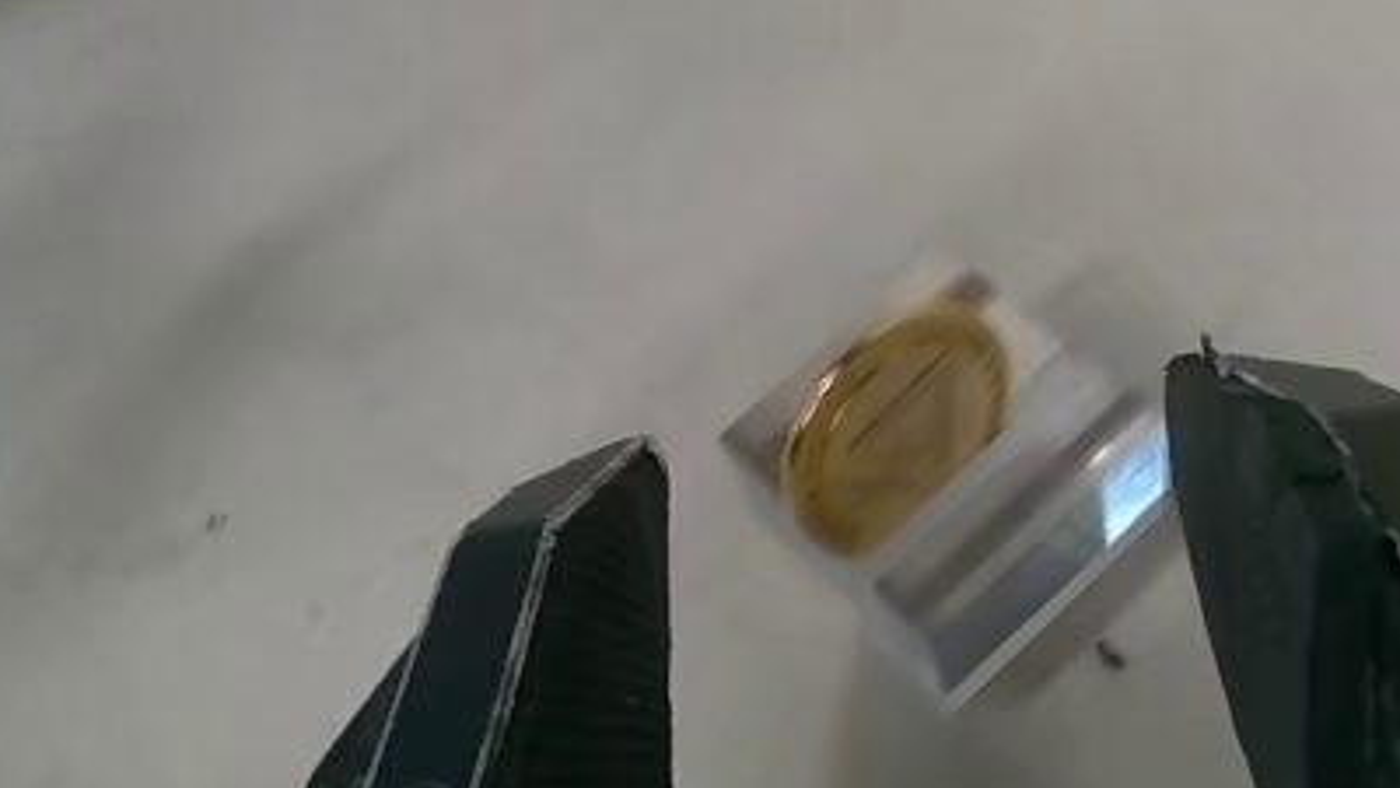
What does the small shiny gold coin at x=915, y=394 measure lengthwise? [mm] Approximately 24 mm.
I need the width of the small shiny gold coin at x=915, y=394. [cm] Approximately 1.4 cm.
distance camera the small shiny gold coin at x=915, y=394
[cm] Approximately 12.4 cm.
